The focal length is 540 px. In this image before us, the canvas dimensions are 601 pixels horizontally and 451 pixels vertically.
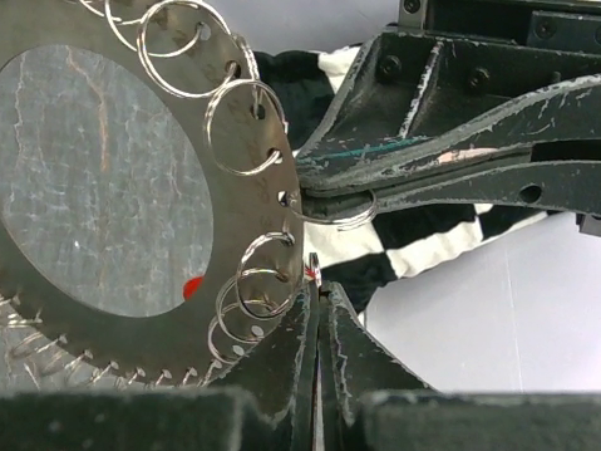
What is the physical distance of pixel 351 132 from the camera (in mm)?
159

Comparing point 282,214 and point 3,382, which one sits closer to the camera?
point 282,214

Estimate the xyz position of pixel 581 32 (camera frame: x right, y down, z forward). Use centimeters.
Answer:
(8.8, -6.1, 16.6)

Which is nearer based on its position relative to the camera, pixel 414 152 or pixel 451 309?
pixel 414 152

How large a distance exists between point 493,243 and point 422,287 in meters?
0.14

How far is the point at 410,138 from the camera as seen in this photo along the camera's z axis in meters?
0.15

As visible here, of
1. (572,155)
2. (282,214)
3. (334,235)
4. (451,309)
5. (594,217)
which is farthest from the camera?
(451,309)

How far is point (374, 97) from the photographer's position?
0.594ft

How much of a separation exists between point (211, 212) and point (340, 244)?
0.56m

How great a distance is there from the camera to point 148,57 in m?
0.13

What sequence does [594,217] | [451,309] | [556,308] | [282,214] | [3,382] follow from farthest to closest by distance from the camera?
[451,309] > [556,308] > [3,382] > [594,217] > [282,214]

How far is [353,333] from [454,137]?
0.07 meters

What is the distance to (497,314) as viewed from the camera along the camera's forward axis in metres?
0.82

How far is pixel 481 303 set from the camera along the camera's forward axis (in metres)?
0.85

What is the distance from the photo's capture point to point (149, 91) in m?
0.14

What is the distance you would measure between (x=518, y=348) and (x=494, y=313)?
0.07m

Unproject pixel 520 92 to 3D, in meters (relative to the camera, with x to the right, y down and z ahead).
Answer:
(0.073, -0.044, 0.176)

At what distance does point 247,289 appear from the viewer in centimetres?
15.2

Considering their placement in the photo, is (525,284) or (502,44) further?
(525,284)

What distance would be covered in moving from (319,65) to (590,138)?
1.916 ft

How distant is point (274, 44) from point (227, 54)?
75.6cm

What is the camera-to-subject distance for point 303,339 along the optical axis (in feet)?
0.33

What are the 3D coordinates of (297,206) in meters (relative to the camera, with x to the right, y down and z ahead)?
(0.000, -0.005, 0.138)
